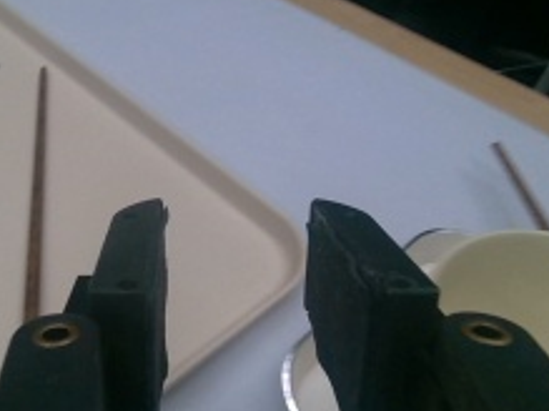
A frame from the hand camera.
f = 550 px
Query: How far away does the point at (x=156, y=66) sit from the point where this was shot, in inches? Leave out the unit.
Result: 15.1
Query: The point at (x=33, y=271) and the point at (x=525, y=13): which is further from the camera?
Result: point at (x=525, y=13)
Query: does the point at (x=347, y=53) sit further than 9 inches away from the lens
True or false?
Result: True.
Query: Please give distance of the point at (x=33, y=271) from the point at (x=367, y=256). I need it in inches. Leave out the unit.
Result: 7.7
